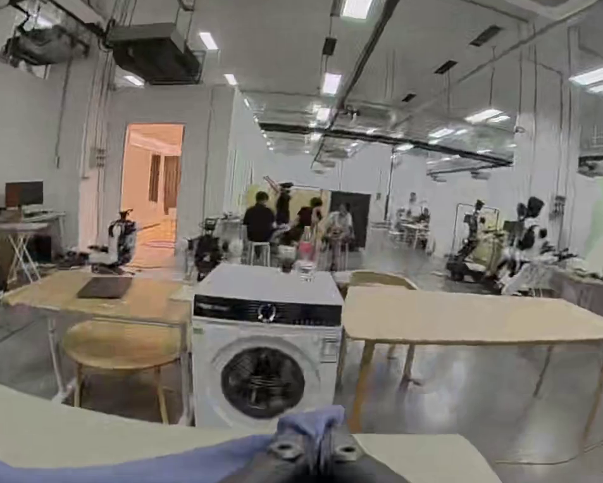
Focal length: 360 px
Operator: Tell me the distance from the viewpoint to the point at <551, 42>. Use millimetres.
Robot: 4949 millimetres
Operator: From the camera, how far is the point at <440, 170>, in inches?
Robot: 293.4 inches
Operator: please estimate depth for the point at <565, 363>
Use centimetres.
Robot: 268.0 centimetres
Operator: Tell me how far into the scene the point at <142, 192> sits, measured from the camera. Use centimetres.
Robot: 634.1 centimetres
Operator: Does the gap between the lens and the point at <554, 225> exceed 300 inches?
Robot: no
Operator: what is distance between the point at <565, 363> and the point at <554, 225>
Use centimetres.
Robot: 351.2 centimetres
